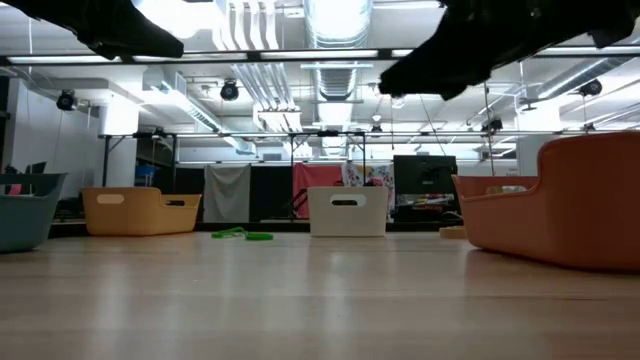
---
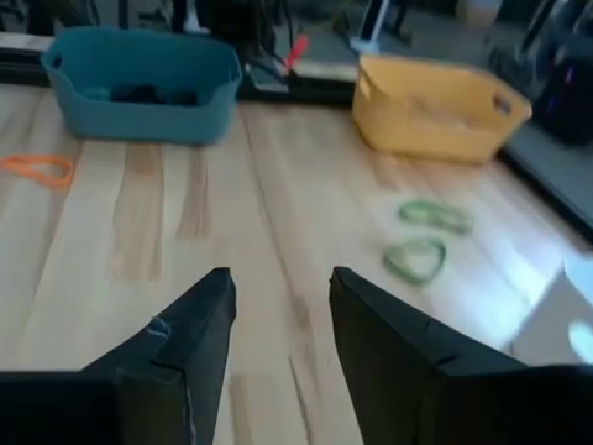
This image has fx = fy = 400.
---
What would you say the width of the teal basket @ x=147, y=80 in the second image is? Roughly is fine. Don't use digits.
nineteen centimetres
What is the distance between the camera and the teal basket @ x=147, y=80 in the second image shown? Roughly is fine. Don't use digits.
fifty-two centimetres
